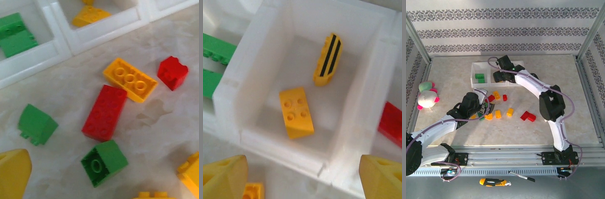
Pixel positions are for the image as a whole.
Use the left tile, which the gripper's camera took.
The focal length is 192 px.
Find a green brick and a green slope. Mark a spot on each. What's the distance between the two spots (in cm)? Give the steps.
Green brick: at (104, 162), depth ≈ 18.1 cm
Green slope: at (37, 124), depth ≈ 20.5 cm
Gap in the image plane ≈ 8.1 cm
Depth gap = 20.5 - 18.1 = 2.4 cm
Straight-line distance = sqrt(gap in the image plane^2 + depth gap^2) = sqrt(8.1^2 + 2.4^2) = 8.4 cm
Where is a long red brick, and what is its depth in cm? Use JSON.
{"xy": [105, 112], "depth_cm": 21.9}
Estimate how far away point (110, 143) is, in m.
0.204
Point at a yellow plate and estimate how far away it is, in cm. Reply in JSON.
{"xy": [130, 79], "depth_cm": 24.4}
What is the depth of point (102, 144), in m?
0.196
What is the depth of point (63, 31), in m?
0.233
